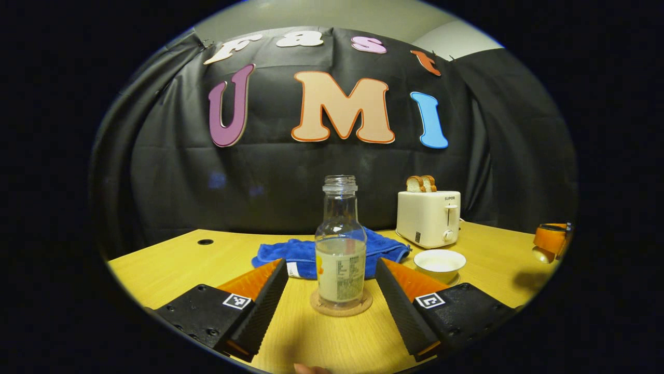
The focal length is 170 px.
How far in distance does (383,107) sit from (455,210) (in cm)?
45.4

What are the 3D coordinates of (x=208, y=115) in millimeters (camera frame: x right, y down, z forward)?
(-500, -349, 474)

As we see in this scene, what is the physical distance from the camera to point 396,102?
515 millimetres

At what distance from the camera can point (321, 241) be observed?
177 millimetres

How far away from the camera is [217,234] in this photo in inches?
20.58

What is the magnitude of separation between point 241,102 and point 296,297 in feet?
2.030

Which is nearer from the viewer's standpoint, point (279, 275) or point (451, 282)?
point (279, 275)

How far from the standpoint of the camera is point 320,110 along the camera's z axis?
489 millimetres

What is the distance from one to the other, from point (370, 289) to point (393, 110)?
2.034ft

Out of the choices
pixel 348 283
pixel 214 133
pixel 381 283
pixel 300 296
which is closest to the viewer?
pixel 381 283

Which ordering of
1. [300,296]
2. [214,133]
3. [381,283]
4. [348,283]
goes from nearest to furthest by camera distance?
[381,283]
[348,283]
[300,296]
[214,133]

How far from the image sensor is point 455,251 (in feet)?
1.015

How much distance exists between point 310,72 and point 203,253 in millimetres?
765

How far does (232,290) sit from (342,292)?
0.139 meters

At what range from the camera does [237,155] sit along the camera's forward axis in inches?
20.15

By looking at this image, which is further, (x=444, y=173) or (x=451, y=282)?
(x=444, y=173)

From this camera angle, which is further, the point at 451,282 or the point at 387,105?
the point at 387,105

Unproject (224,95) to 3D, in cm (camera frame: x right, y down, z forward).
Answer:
(-41.2, -41.8, 44.8)

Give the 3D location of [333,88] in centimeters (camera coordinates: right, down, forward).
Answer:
(1.0, -40.7, 48.5)

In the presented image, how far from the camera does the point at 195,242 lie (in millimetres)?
390

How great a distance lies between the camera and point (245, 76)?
384 mm

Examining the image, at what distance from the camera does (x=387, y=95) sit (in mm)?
511

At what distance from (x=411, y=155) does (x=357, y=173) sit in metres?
0.216
